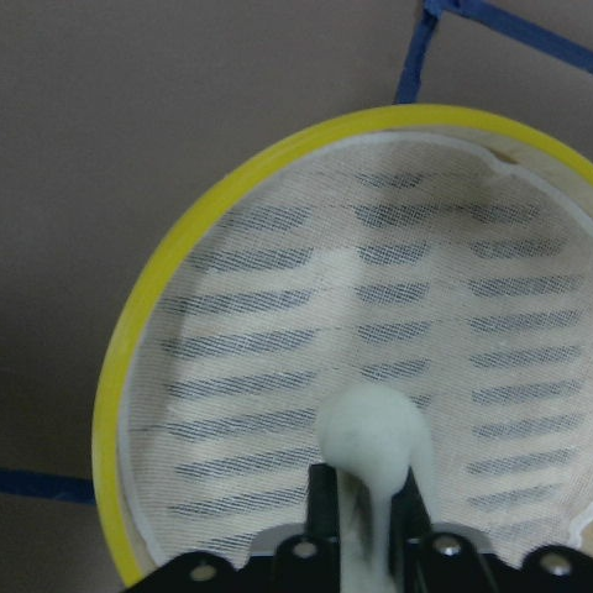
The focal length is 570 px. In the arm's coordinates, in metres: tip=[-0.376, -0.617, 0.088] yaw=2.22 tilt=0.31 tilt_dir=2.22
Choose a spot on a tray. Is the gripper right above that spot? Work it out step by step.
Tray: at (472, 308)
Spot straight below the gripper: (360, 504)
Offset right in the image ≈ 0.072 m
Offset up in the image ≈ 0.045 m
Image right, in the arm's axes = (cos(yaw), sin(yaw)) = (cos(2.22), sin(2.22)) = (-0.605, 0.797)
Image up, in the arm's axes = (-sin(yaw), cos(yaw)) = (-0.797, -0.605)
Move = offset right · image right + offset up · image up = 0.072 · (-0.605, 0.797) + 0.045 · (-0.797, -0.605) = (-0.079, 0.030) m
Target = tip + move = (-0.376, -0.617) + (-0.079, 0.030) = (-0.455, -0.587) m
Length of the move = √((-0.079)² + 0.030²) = 0.085 m
Lined up (within 0.02 m)? 0.085 ≥ 0.02, so no
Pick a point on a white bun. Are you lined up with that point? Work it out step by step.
White bun: at (372, 434)
Spot straight below the gripper: (360, 504)
Offset right in the image ≈ 0.006 m
Offset up in the image ≈ 0.018 m
Image right, in the arm's axes = (cos(yaw), sin(yaw)) = (cos(2.22), sin(2.22)) = (-0.605, 0.797)
Image up, in the arm's axes = (-sin(yaw), cos(yaw)) = (-0.797, -0.605)
Move = offset right · image right + offset up · image up = 0.006 · (-0.605, 0.797) + 0.018 · (-0.797, -0.605) = (-0.018, -0.006) m
Target = tip + move = (-0.376, -0.617) + (-0.018, -0.006) = (-0.394, -0.623) m
Length of the move = √((-0.018)² + (-0.006)²) = 0.019 m
Lined up (within 0.02 m)? 0.019 < 0.02, so yes
